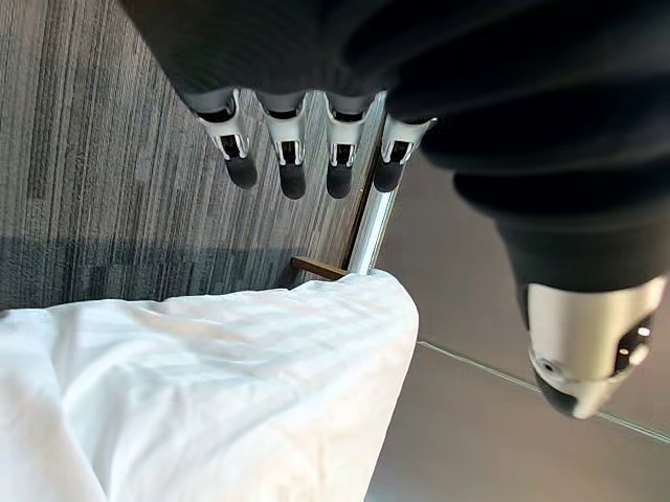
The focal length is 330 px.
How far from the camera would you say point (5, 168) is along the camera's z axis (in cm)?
44.8

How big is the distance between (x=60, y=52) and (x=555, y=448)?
166.1cm

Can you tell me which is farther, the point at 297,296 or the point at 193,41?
the point at 297,296

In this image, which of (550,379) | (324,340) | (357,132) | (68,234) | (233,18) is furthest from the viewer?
(68,234)

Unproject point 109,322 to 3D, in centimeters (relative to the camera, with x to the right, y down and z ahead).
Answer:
(-21.8, 5.0, 30.8)

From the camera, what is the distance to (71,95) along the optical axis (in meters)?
0.473

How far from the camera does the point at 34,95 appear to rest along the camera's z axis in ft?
1.450

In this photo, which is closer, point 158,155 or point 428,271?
point 158,155

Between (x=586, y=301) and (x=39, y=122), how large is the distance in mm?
650

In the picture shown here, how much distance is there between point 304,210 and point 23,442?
90.0cm

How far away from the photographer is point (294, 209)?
3.299 ft

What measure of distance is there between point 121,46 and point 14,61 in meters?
0.142

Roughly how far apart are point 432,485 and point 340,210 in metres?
1.120

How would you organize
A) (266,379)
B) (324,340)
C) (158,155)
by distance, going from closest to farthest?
(266,379) < (324,340) < (158,155)

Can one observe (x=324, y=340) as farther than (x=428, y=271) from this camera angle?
No

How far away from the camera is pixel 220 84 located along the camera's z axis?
7.4 centimetres

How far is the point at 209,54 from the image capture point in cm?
6.6

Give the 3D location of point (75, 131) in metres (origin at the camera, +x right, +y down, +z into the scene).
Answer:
(-0.401, -0.209, 0.493)

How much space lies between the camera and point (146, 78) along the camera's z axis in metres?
0.541

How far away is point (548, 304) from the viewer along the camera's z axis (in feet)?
0.310

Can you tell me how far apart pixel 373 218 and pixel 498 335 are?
675 mm

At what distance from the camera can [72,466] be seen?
0.653ft

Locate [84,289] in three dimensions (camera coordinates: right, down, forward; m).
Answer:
(-0.460, 0.035, 0.586)
